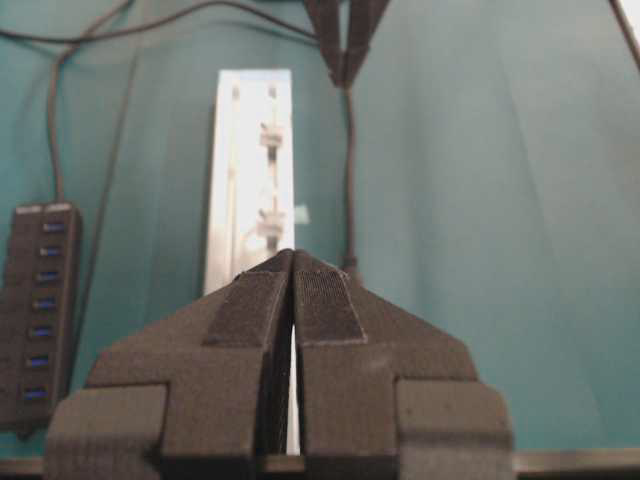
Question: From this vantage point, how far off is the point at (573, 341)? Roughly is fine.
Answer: It's 422 mm away.

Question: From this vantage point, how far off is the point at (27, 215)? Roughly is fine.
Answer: It's 456 mm away.

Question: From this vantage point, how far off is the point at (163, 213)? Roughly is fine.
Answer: It's 479 mm away.

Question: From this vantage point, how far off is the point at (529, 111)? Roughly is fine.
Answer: It's 549 mm away.

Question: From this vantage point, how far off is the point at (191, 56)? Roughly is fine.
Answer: It's 585 mm away.

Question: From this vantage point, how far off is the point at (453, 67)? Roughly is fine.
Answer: It's 581 mm away.

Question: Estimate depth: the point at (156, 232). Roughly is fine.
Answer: I'd estimate 469 mm.

